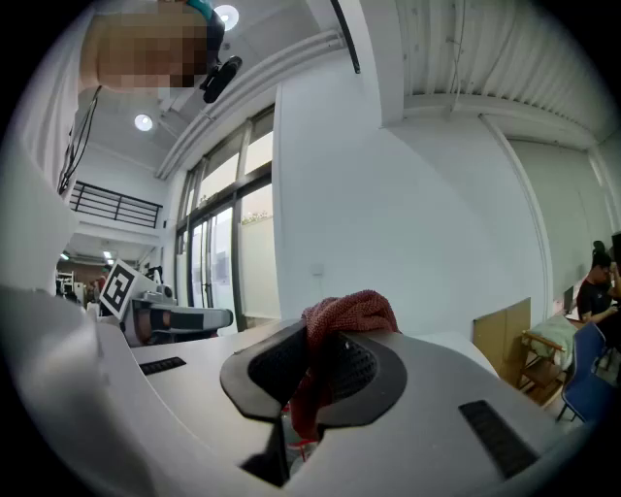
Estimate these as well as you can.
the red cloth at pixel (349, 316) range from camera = 8 centimeters
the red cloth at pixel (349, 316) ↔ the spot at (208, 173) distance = 435 centimeters
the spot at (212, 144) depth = 294 centimeters
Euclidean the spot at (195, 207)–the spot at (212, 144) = 182 centimeters
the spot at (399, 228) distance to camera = 90 centimeters
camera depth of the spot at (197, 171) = 324 centimeters
